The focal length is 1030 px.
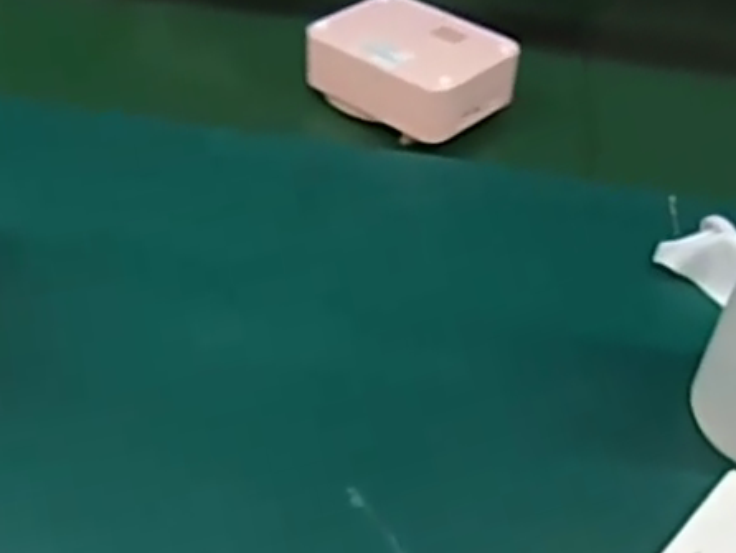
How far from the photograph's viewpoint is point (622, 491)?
1.675 feet

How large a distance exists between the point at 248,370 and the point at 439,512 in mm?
138

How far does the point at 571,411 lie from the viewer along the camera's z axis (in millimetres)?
546

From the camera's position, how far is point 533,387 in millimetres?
556

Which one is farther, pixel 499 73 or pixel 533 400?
pixel 499 73

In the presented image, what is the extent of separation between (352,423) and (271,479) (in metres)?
0.05

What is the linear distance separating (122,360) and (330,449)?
13.5cm

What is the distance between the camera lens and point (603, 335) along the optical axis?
0.58 metres

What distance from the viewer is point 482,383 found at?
0.56 meters

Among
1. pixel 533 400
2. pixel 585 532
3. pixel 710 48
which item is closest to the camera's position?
pixel 585 532

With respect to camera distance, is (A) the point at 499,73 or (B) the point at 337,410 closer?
(B) the point at 337,410

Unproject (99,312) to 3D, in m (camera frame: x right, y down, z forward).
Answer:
(-0.153, 0.021, 0.585)

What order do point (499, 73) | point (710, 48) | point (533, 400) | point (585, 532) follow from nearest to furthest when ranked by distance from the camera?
point (585, 532) < point (533, 400) < point (499, 73) < point (710, 48)

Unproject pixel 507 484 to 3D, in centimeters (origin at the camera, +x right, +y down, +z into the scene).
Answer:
(6.8, 10.2, 50.7)

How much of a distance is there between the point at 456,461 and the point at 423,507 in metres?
0.04

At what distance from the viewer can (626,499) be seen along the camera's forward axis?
0.51 m

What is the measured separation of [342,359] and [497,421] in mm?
90

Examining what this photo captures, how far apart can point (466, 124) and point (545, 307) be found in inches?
6.74

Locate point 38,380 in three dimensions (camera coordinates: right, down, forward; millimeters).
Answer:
(-183, 58, 570)

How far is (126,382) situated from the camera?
565 millimetres

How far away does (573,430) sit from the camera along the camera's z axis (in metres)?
0.54

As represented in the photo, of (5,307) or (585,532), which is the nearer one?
(585,532)

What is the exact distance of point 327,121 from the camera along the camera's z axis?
0.74 metres
